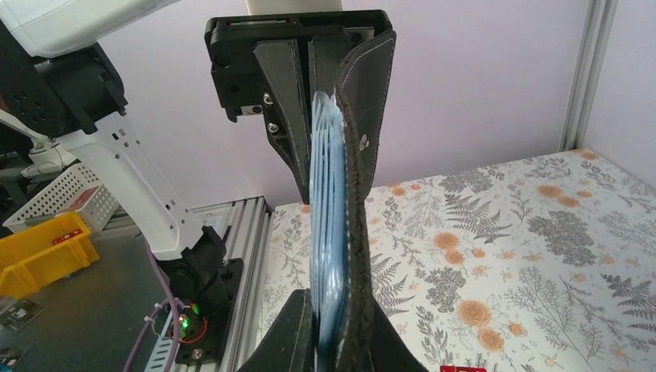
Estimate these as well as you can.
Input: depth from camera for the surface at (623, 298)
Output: 43.4 cm.
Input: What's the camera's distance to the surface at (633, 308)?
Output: 42.2 cm.
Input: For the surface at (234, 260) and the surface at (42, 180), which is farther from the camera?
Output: The surface at (42, 180).
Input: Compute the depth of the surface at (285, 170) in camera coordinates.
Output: 78.1 cm.
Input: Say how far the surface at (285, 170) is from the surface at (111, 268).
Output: 42.3 cm.
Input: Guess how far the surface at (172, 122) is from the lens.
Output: 70.9 cm.
